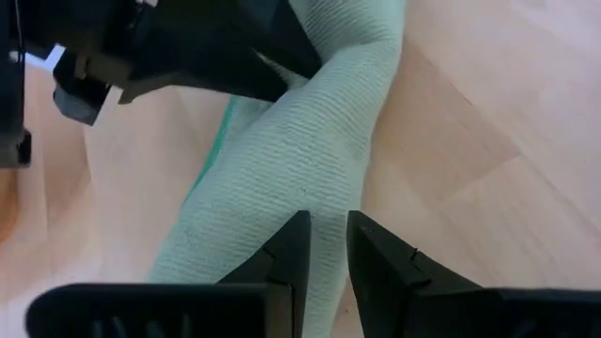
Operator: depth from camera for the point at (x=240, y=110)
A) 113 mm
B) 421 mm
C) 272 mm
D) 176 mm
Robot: D
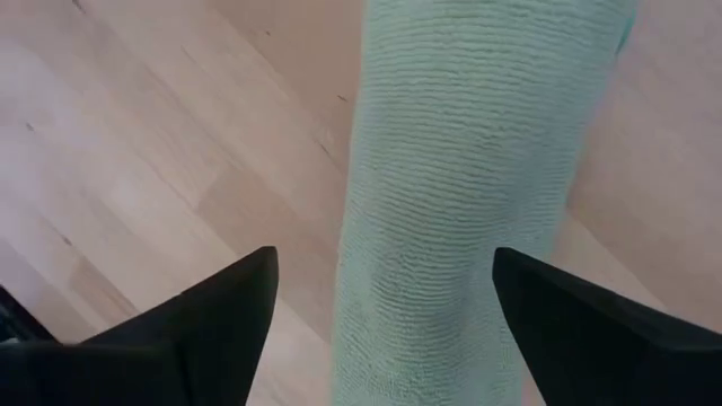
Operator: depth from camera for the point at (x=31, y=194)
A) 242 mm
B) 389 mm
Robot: A
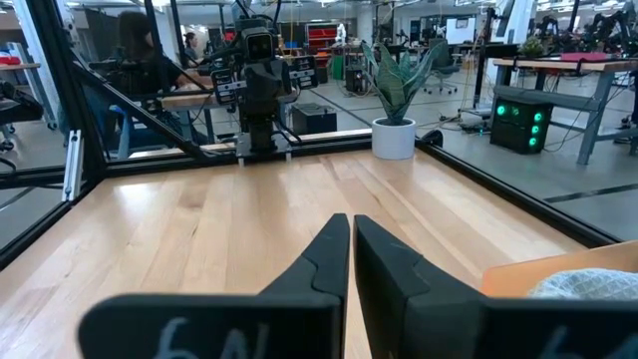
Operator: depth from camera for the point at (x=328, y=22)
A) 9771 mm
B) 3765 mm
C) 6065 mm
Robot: B
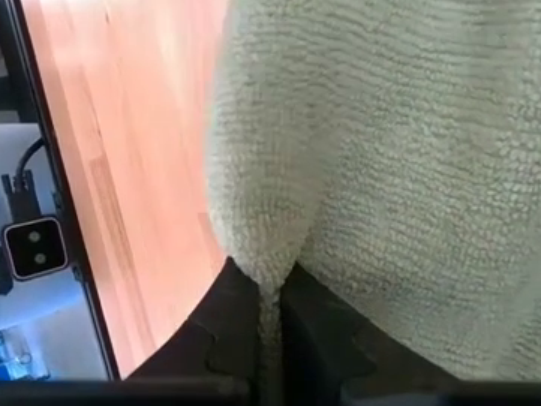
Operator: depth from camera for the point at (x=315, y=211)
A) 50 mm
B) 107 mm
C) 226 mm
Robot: B
